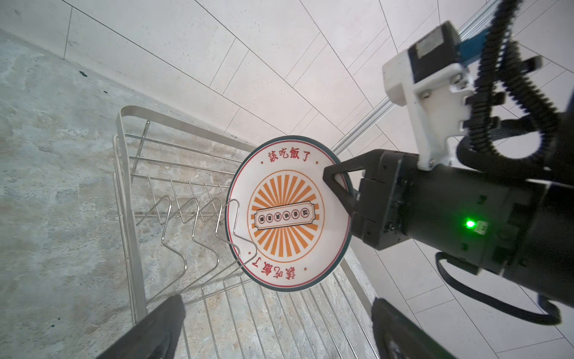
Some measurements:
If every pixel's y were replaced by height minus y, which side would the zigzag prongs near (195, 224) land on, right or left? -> left
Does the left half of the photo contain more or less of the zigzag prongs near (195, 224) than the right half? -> more
